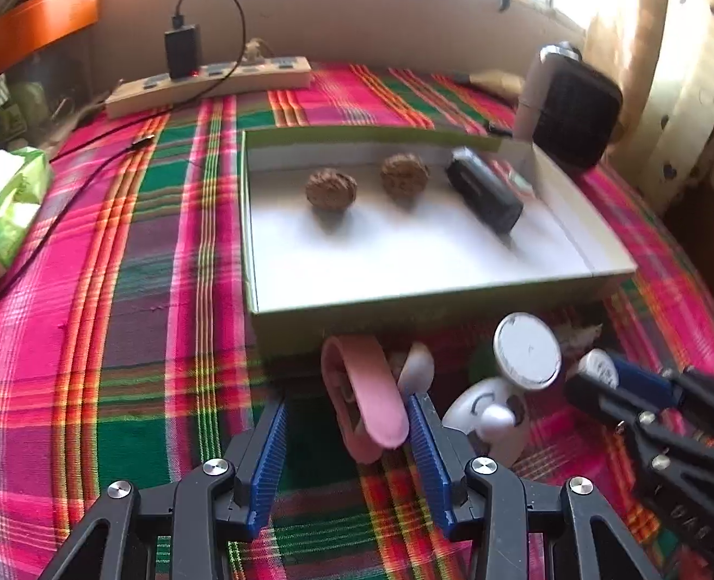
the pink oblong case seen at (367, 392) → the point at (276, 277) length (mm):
79
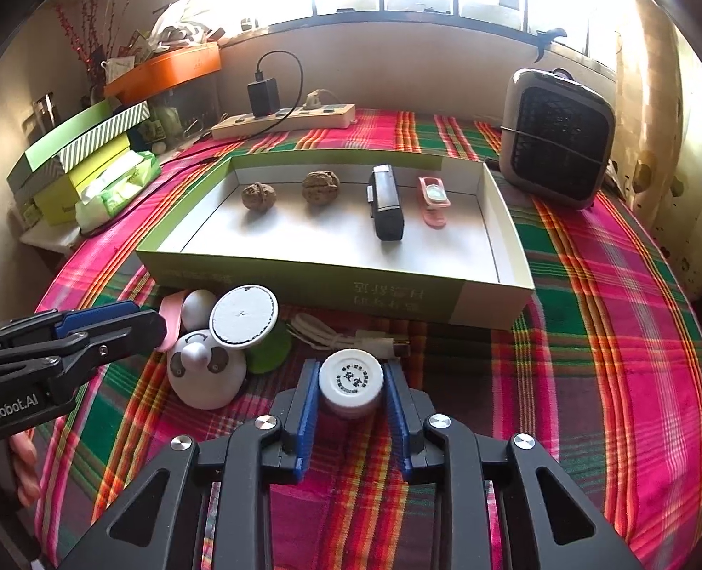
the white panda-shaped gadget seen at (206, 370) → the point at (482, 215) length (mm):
222
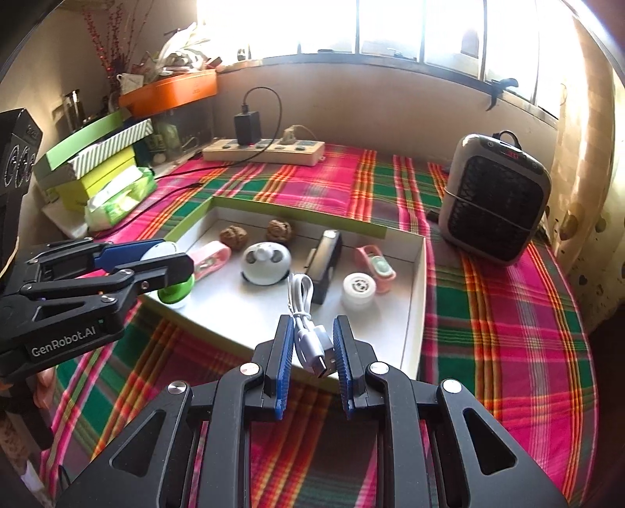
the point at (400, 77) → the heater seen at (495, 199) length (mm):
373
